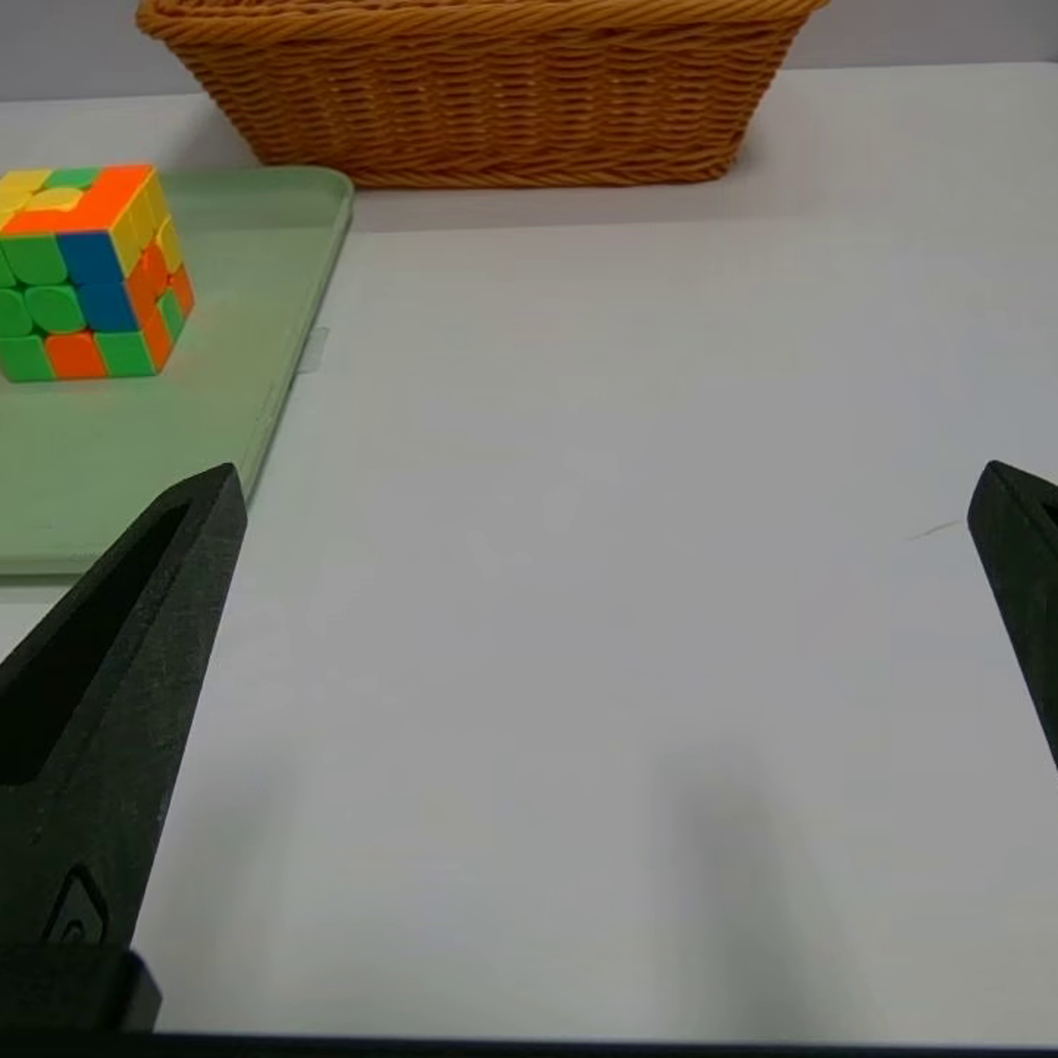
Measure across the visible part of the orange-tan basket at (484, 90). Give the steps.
Actual size ≈ 24.3 cm
Opposite edges: (210, 94), (764, 94)
Apparent size = 764 - 210 = 554 px
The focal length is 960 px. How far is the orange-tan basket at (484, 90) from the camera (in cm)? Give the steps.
Depth = focal length · actual size / apparent size = 960 · 24.3 / 554 = 42.1 cm
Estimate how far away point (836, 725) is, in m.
0.218
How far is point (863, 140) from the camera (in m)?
0.484
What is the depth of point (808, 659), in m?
0.232
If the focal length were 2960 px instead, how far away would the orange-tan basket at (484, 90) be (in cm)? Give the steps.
Depth = focal length · actual size / apparent size = 2960 · 24.3 / 554 = 129.8 cm
